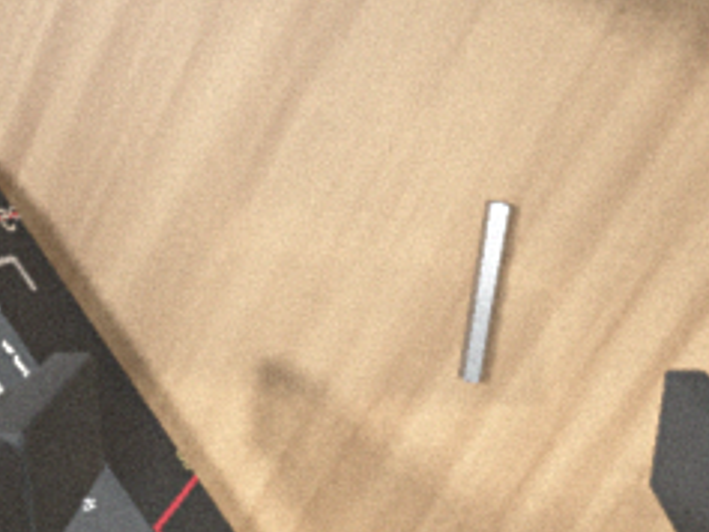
If you measured straight from pixel (435, 49) to pixel (282, 309) with a ruler, what would you get?
Answer:
2.3 inches
What's the depth to pixel (474, 321)?
Answer:
5.7 inches, roughly.
How far away from the viewer does pixel (4, 291) sit?
Answer:
Estimated at 5.6 inches.
Range to pixel (435, 49)?
Answer:
Depth: 5.5 inches.
